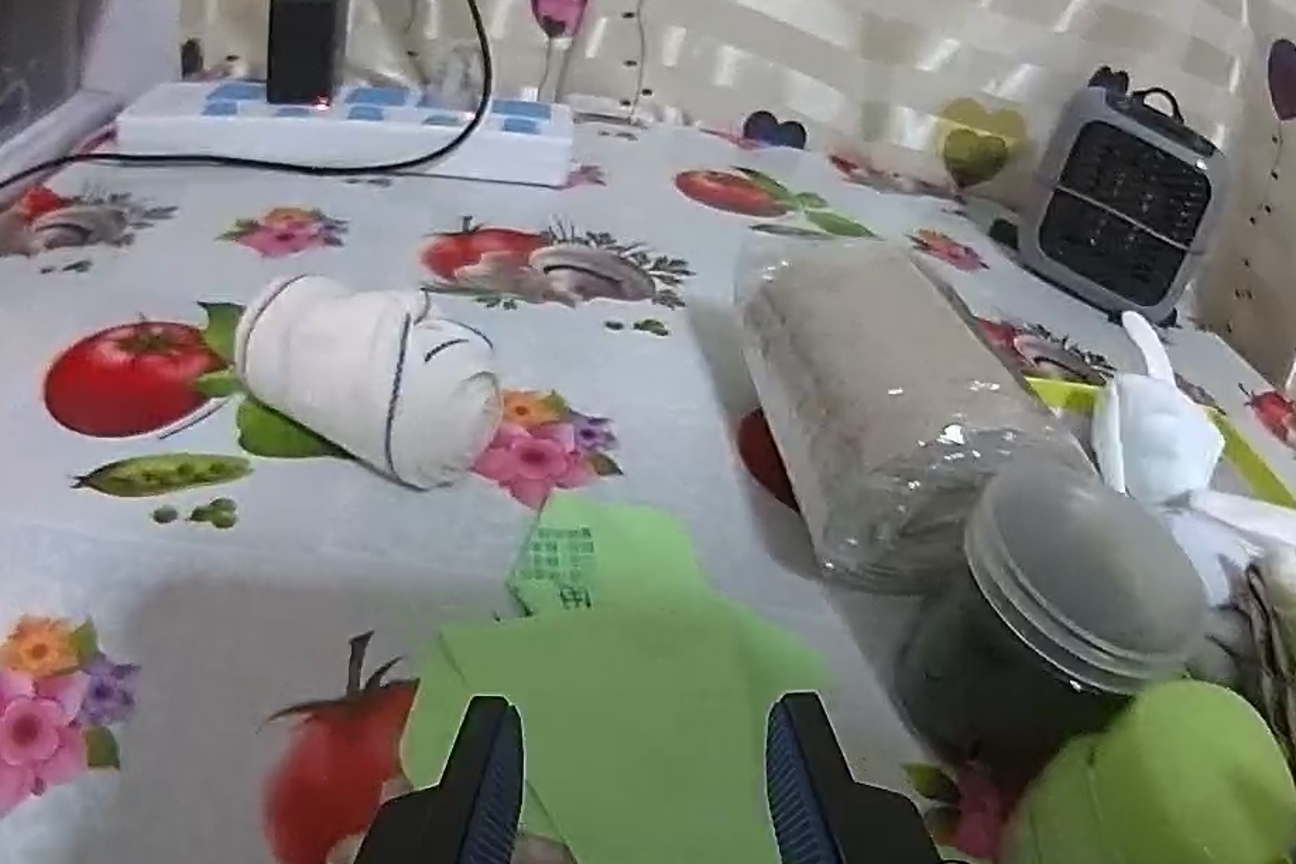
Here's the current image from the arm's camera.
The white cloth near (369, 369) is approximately 1.9 inches in width.
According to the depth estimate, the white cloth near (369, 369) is 8.7 inches from the camera.
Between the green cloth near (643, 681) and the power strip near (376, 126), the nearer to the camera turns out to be the green cloth.
